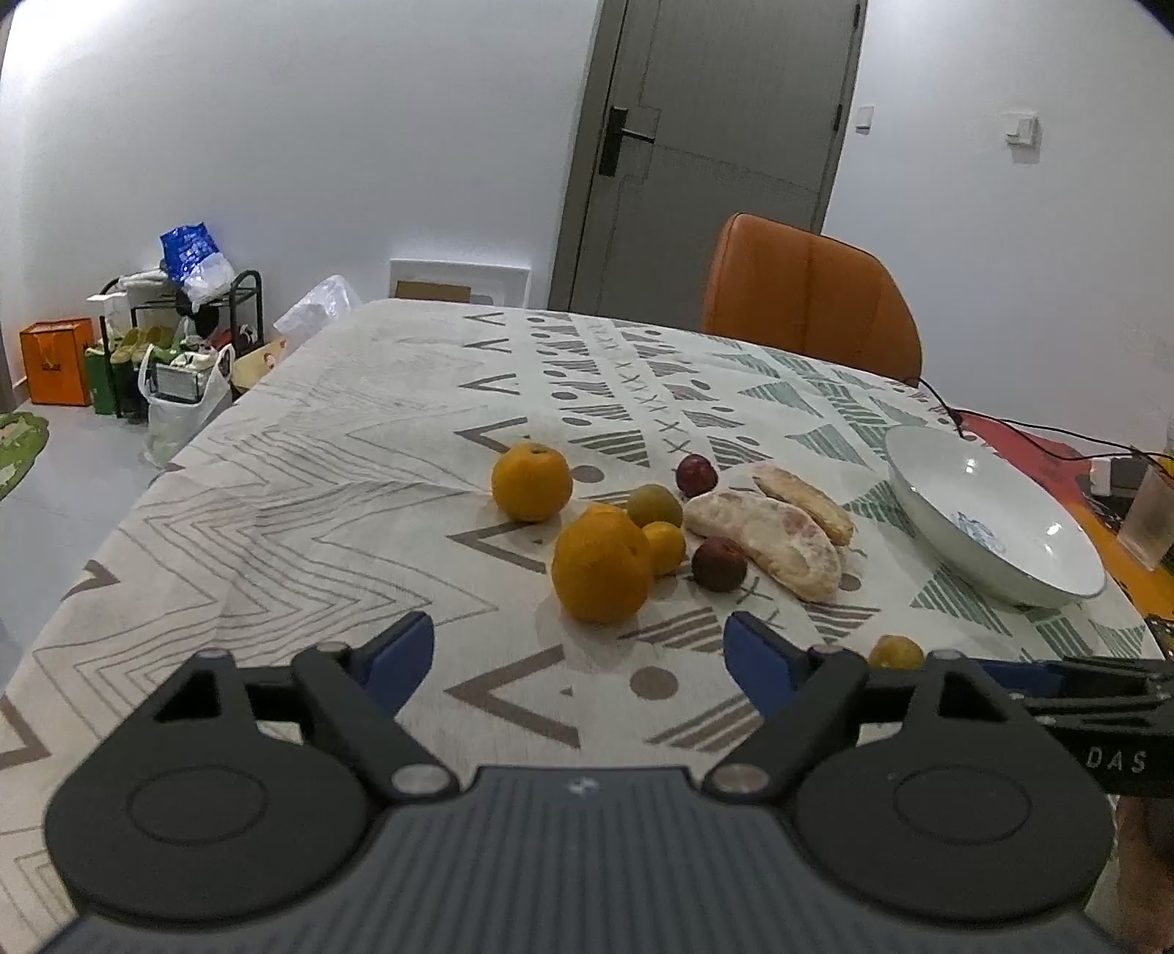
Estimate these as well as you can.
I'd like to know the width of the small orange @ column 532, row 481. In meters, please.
Looks like 0.037 m.
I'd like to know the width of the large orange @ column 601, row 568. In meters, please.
Looks like 0.038 m.
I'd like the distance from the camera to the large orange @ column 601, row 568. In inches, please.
The camera is 7.7 in from the large orange @ column 601, row 568.
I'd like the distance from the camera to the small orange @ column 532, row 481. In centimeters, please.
I'd say 24.5 cm.
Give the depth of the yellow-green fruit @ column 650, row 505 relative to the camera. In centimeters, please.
Estimated at 25.6 cm.
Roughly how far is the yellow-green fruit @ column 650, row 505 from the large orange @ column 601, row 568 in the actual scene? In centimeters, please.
About 6.8 cm.
